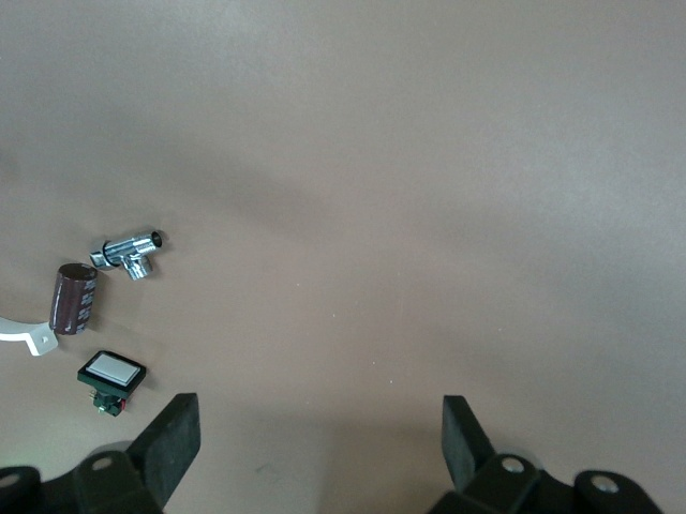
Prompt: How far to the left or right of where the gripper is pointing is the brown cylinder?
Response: 0.226 metres left

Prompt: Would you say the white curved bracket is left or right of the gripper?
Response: Left

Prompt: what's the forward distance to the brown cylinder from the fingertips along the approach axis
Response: About 0.198 metres

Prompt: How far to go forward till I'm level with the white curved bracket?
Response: About 0.225 metres

